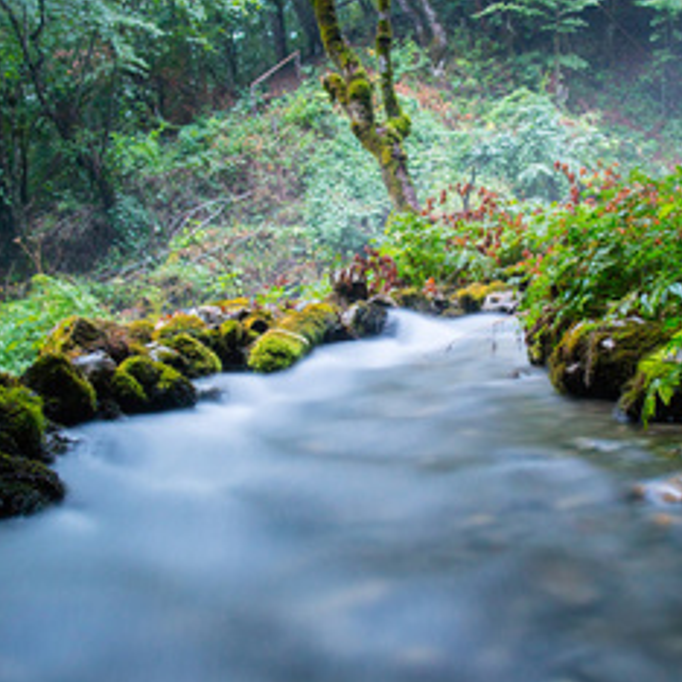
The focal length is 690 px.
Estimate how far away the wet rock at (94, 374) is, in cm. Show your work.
Endpoints: (78, 354), (111, 395)
Real size ≈ 34.4 cm
Size in the image = √((111 − 78)² + (395 − 354)²) = 53 px
Depth = focal length × real size / size in the image = 690 × 34.4 / 53 = 447.8 cm
